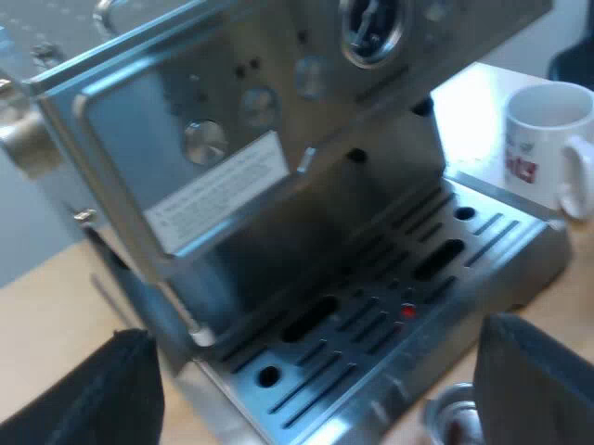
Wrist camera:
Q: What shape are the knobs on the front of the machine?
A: The knobs are round.
Q: Range to pixel (368, 244), in millimetres?
A: 485 millimeters
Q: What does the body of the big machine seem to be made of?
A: It seems to be made of shiny metal, probably stainless steel.
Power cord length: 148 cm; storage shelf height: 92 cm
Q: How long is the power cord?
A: The power cord is 148 cm long.
Q: Tell me how far into the scene the drip tray at (371, 315) sits, measured from the camera. I need it in millimetres.
A: 428 millimeters
Q: Given 1000 millimeters, is pixel (529, 289) nearer the camera than that?
A: yes
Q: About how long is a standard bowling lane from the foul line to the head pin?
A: About 18 metres (60 feet)
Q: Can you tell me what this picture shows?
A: It shows a tilted view of what looks like an espresso machine on a wooden surface, with a white mug beside it and two dark gripper fingers at the bottom edge.
